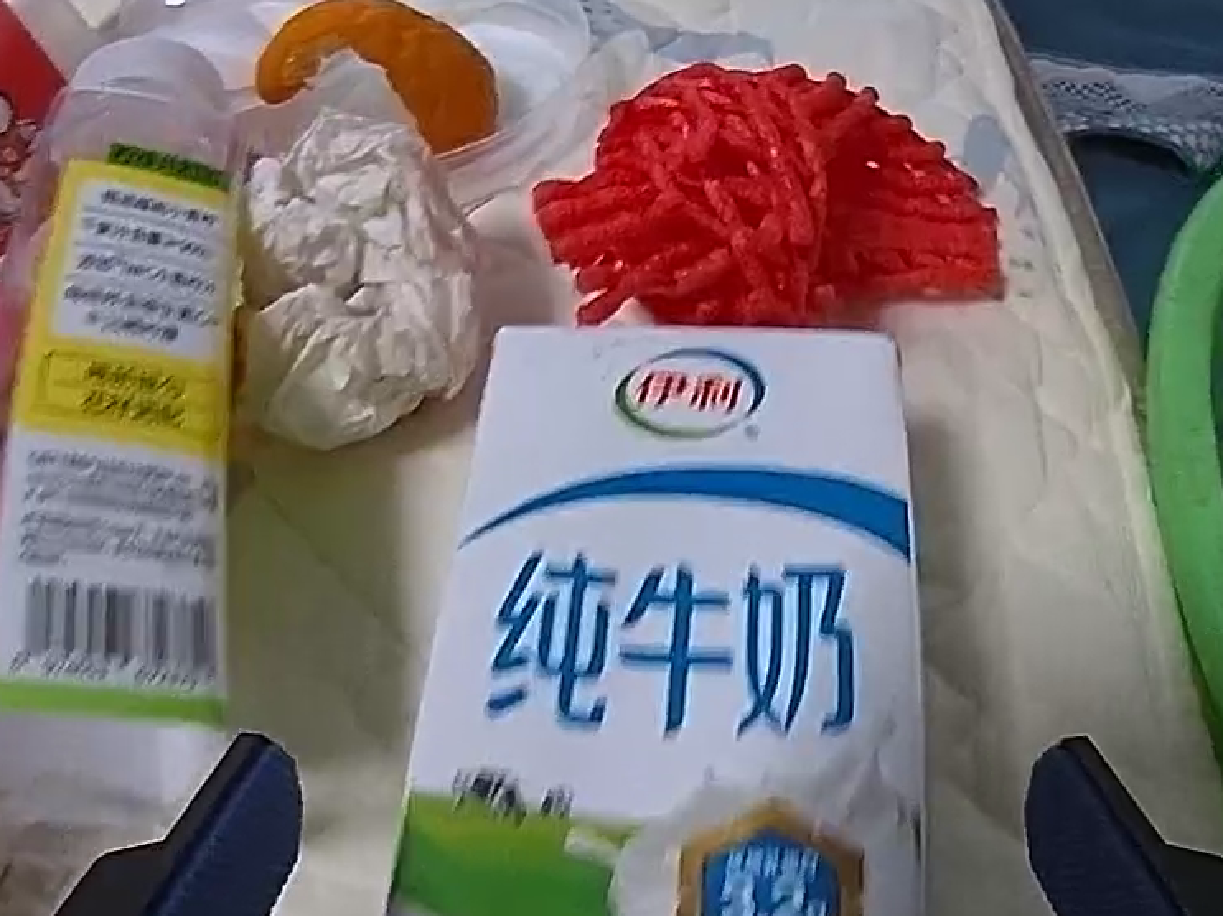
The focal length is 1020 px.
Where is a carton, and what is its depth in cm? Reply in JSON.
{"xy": [658, 834], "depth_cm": 11.2}
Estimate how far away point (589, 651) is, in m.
0.126
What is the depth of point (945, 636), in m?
0.170
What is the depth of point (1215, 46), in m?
0.787
